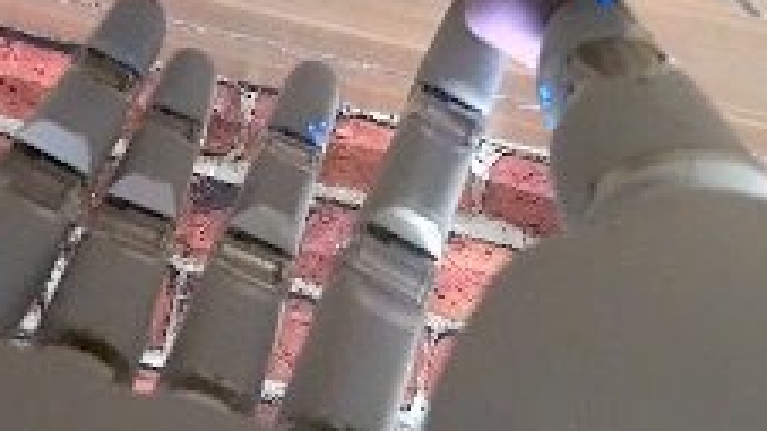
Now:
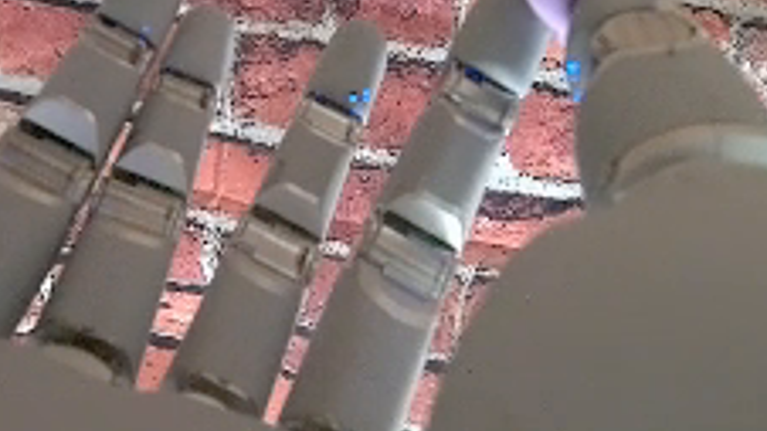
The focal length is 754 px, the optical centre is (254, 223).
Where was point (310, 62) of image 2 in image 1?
hidden
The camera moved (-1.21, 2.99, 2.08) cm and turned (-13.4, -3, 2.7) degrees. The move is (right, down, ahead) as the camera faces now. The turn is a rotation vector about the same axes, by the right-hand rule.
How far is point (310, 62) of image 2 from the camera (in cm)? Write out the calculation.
Same point in image 1: hidden, so can't triangulate
Estimated depth ~ 54.7 cm
